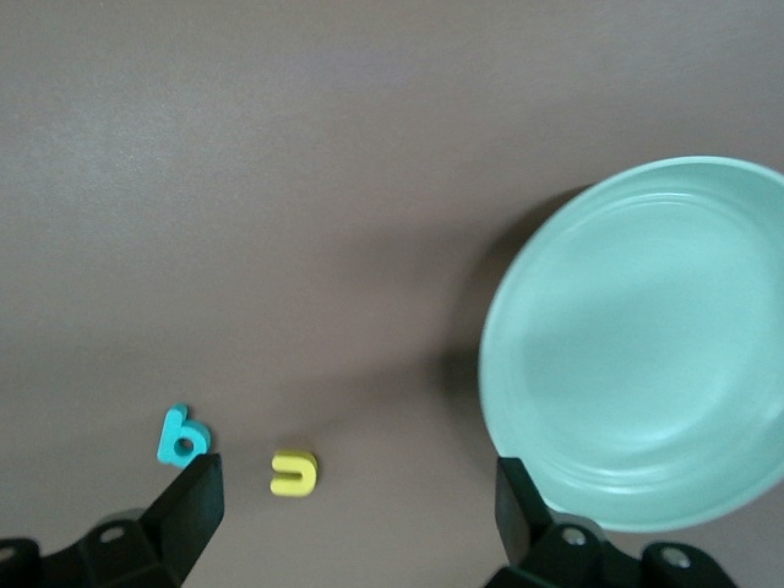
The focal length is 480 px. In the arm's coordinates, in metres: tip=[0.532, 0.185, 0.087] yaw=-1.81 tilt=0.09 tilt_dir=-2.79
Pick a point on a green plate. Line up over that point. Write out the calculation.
Green plate: at (637, 344)
Going straight down, the gripper lands at: (364, 373)
Offset right in the image ≈ 0.149 m
Offset up in the image ≈ 0.014 m
Image right, in the arm's axes = (cos(yaw), sin(yaw)) = (cos(-1.81), sin(-1.81)) = (-0.237, -0.972)
Image up, in the arm's axes = (-sin(yaw), cos(yaw)) = (0.972, -0.237)
Move = offset right * image right + offset up * image up = 0.149 * (-0.237, -0.972) + 0.014 * (0.972, -0.237) = (-0.022, -0.148) m
Goal = tip + move = (0.532, 0.185) + (-0.022, -0.148) = (0.510, 0.037) m
Distance to move = sqrt((-0.022)^2 + (-0.148)^2) = 0.150 m
Lined up before the move (within 0.02 m)? 0.150 >= 0.02, so no
